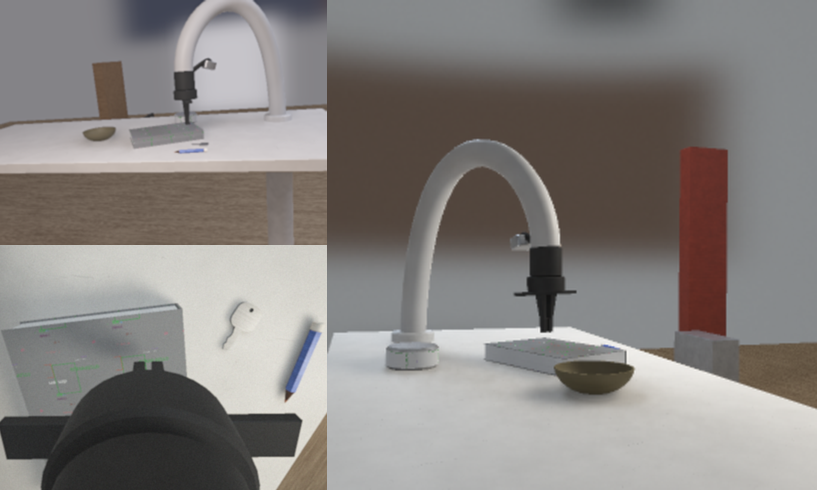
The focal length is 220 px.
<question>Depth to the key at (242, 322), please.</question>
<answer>20.3 centimetres</answer>
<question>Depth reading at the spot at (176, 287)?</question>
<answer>18.7 centimetres</answer>
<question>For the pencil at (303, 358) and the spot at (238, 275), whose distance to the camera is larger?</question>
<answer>the pencil at (303, 358)</answer>
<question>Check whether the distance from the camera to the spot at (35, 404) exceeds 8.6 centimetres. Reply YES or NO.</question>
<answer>YES</answer>
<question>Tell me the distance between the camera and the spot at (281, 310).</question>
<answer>20.5 centimetres</answer>
